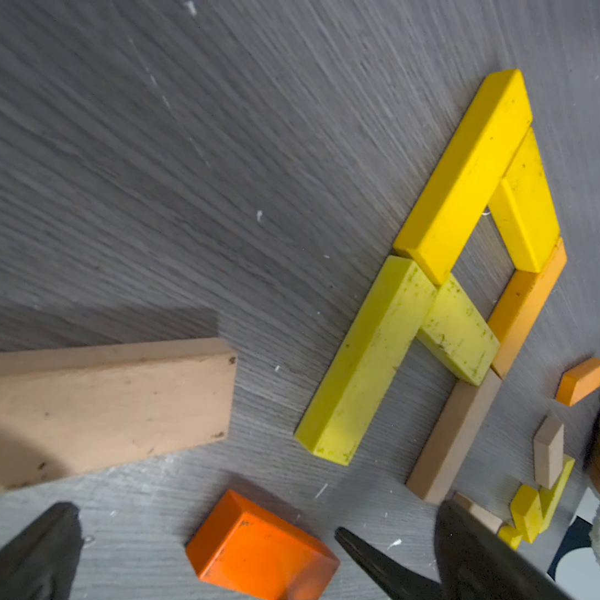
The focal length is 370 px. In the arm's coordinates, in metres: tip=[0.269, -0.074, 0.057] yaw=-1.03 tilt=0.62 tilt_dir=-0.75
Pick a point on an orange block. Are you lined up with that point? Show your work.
Orange block: at (250, 554)
Spot straight below the gripper: (176, 436)
Error right in the image ≈ 0.022 m
Error up in the image ≈ -0.052 m
Image right, in the arm's axes = (cos(yaw), sin(yaw)) = (cos(-1.03), sin(-1.03)) = (0.515, -0.857)
Image up, in the arm's axes = (-sin(yaw), cos(yaw)) = (0.857, 0.515)
Move = error right * image right + error up * image up = 0.022 * (0.515, -0.857) + (-0.052) * (0.857, 0.515) = (-0.033, -0.046) m
New position = tip + move = (0.269, -0.074) + (-0.033, -0.046) = (0.236, -0.120) m
Distance to move = sqrt((-0.033)^2 + (-0.046)^2) = 0.057 m
Lined up (within 0.02 m)? 0.057 >= 0.02, so no
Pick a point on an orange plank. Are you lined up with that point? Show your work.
Orange plank: at (528, 289)
Spot straight below the gripper: (176, 436)
Error right in the image ≈ 0.234 m
Error up in the image ≈ 0.022 m
Image right, in the arm's axes = (cos(yaw), sin(yaw)) = (cos(-1.03), sin(-1.03)) = (0.515, -0.857)
Image up, in the arm's axes = (-sin(yaw), cos(yaw)) = (0.857, 0.515)
Move = error right * image right + error up * image up = 0.234 * (0.515, -0.857) + 0.022 * (0.857, 0.515) = (0.139, -0.189) m
New position = tip + move = (0.269, -0.074) + (0.139, -0.189) = (0.408, -0.263) m
Distance to move = sqrt(0.139^2 + (-0.189)^2) = 0.235 m
Lined up (within 0.02 m)? 0.235 >= 0.02, so no
